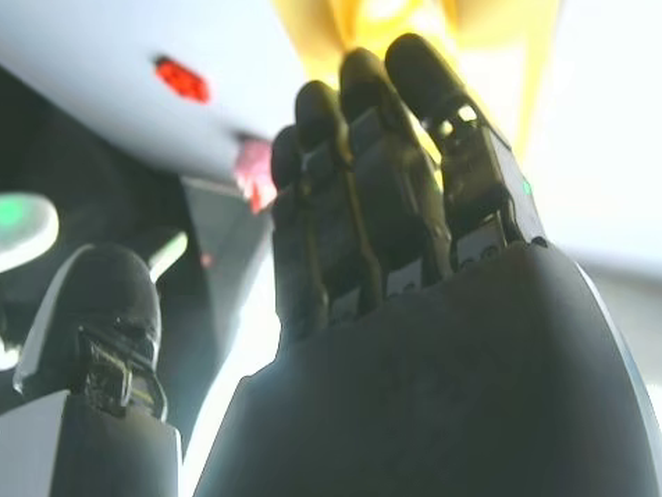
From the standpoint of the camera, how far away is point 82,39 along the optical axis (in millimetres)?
397

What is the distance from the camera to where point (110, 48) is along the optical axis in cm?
39.3

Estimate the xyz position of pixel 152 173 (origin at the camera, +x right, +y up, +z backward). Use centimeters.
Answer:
(-30.1, 12.6, -76.1)

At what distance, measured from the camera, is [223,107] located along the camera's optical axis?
42.3cm

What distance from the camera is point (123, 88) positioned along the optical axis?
18.59 inches

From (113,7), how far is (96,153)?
41.1 cm

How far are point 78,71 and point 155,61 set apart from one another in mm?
145

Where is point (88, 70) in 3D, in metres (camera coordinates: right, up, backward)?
(-0.248, 0.182, -0.458)

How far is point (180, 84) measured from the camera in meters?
0.394

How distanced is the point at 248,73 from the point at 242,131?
0.114 metres

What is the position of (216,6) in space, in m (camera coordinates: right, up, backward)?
(-0.072, 0.152, -0.283)

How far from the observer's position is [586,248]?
16.08 inches

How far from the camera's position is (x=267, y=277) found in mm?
595

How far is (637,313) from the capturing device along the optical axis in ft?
1.384

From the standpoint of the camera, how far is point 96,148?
68.7 centimetres
